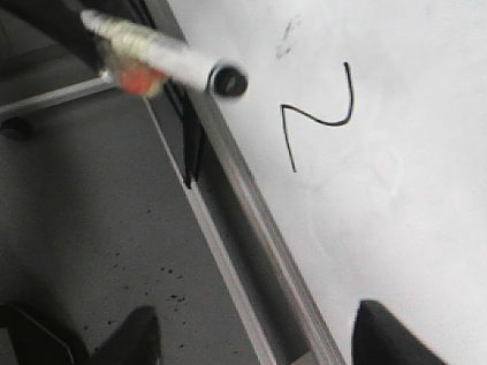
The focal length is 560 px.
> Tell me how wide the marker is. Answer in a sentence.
In reality, the marker is 1.3 centimeters wide.
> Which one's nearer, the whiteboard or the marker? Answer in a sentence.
Of the whiteboard and the marker, the shallower in depth is the marker.
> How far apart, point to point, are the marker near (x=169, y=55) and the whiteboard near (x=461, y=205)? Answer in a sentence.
Measured point to point, the marker near (x=169, y=55) and the whiteboard near (x=461, y=205) are 16.8 centimeters apart.
